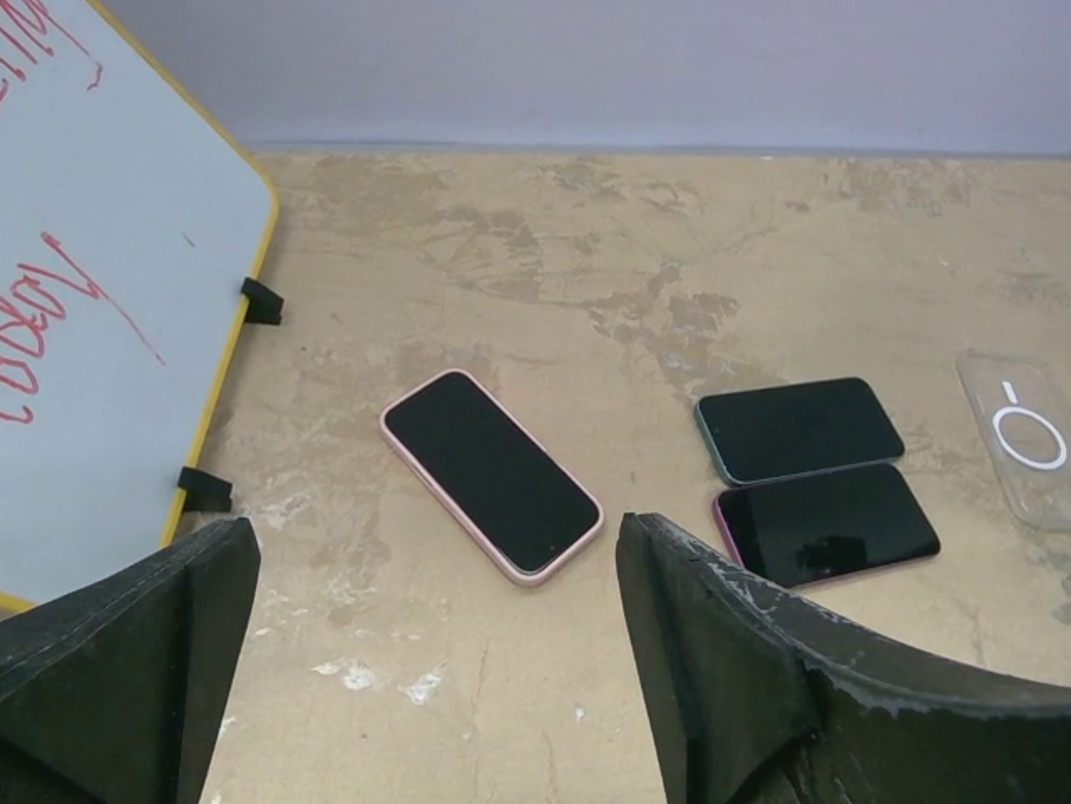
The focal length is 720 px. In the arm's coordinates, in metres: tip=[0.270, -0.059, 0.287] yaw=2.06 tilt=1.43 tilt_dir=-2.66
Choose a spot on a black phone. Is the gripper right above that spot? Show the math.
Black phone: at (814, 528)
Spot straight below the gripper: (409, 752)
Gap right in the picture: about 0.255 m
Gap up in the picture: about 0.136 m
Picture right, in the arm's axes = (cos(yaw), sin(yaw)) = (cos(2.06), sin(2.06)) = (-0.470, 0.883)
Picture up, in the arm's axes = (-sin(yaw), cos(yaw)) = (-0.883, -0.470)
Move = gap right * picture right + gap up * picture up = 0.255 * (-0.470, 0.883) + 0.136 * (-0.883, -0.470) = (-0.240, 0.161) m
Target = tip + move = (0.270, -0.059) + (-0.240, 0.161) = (0.030, 0.102) m
Length of the move = sqrt((-0.240)^2 + 0.161^2) = 0.289 m
Lined up (within 0.02 m)? 0.289 >= 0.02, so no
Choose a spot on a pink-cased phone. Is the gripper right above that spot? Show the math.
Pink-cased phone: at (527, 578)
Spot straight below the gripper: (409, 752)
Gap right in the picture: about 0.065 m
Gap up in the picture: about 0.094 m
Picture right, in the arm's axes = (cos(yaw), sin(yaw)) = (cos(2.06), sin(2.06)) = (-0.470, 0.883)
Picture up, in the arm's axes = (-sin(yaw), cos(yaw)) = (-0.883, -0.470)
Move = gap right * picture right + gap up * picture up = 0.065 * (-0.470, 0.883) + 0.094 * (-0.883, -0.470) = (-0.114, 0.013) m
Target = tip + move = (0.270, -0.059) + (-0.114, 0.013) = (0.156, -0.046) m
Length of the move = sqrt((-0.114)^2 + 0.013^2) = 0.115 m
Lined up (within 0.02 m)? 0.115 >= 0.02, so no
